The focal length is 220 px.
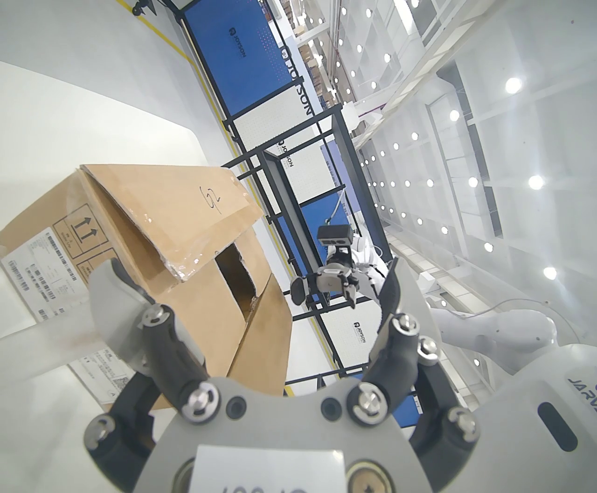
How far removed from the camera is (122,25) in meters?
1.573

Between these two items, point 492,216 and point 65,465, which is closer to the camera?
point 65,465

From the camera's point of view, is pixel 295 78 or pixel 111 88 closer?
pixel 111 88

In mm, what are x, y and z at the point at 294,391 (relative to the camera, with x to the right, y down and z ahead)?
(85, 1350, 2102)

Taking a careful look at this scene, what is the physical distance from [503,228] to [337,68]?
4886mm

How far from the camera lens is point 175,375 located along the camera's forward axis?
2.46 inches

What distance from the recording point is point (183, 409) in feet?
0.176

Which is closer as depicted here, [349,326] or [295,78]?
[295,78]

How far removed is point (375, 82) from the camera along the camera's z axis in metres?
4.877

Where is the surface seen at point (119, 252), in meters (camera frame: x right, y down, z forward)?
(-0.132, 0.001, 0.174)

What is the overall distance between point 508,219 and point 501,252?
2.252 ft

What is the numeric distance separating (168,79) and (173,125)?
2004mm

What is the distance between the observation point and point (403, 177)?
5.809m

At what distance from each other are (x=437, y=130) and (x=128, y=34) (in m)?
5.472

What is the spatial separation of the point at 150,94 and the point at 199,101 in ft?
3.154

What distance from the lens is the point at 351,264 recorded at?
497 mm

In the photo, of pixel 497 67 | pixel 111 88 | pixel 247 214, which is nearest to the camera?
pixel 247 214

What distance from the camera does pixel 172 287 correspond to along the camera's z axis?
0.208 meters

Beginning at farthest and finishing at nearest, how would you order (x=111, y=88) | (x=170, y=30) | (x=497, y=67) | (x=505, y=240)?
1. (x=505, y=240)
2. (x=497, y=67)
3. (x=170, y=30)
4. (x=111, y=88)

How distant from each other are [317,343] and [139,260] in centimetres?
330.2

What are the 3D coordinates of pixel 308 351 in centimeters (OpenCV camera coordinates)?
(29.3, 126.4, 278.9)

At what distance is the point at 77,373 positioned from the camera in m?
0.232

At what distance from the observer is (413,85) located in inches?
178.11
